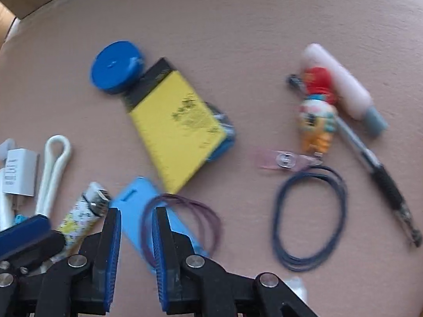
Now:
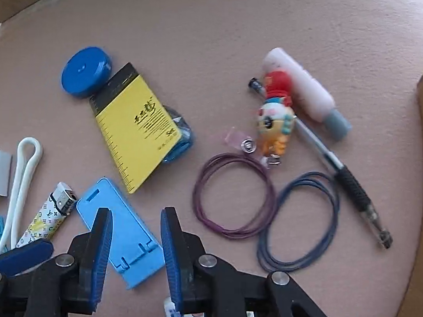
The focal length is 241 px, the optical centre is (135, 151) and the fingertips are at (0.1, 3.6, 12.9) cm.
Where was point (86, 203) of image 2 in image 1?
[122, 204]
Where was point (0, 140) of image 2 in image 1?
[26, 138]
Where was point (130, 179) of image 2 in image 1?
[169, 178]
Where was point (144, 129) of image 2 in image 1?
[183, 127]
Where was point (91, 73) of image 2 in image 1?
[122, 68]
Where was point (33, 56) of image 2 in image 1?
[58, 51]
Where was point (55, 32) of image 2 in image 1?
[80, 27]
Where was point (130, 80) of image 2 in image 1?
[164, 76]
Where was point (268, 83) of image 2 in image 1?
[308, 80]
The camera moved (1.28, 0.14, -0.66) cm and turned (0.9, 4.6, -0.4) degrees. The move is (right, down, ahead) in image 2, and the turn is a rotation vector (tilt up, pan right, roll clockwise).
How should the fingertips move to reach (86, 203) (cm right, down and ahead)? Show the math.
In image 1: (122, 204)
Lens distortion: too large to triangulate
Depth: about 16.6 cm
Right of the camera: about -3.5 cm
Down from the camera: about 3.7 cm
From the fingertips = (right, down, depth) - fingertips = (-3.5, 3.7, 16.6) - (0.1, 3.6, 12.9) = (-3.6, 0.1, 3.7) cm
Would the fingertips close on that exact spot? no
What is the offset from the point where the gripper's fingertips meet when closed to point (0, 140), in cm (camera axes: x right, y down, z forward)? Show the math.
In image 1: (26, 138)
Lens distortion: too large to triangulate
Depth: about 25.0 cm
Right of the camera: about -15.8 cm
Down from the camera: about -1.3 cm
From the fingertips = (right, down, depth) - fingertips = (-15.8, -1.3, 25.0) - (0.1, 3.6, 12.9) = (-15.9, -4.9, 12.1) cm
Would the fingertips close on that exact spot? no
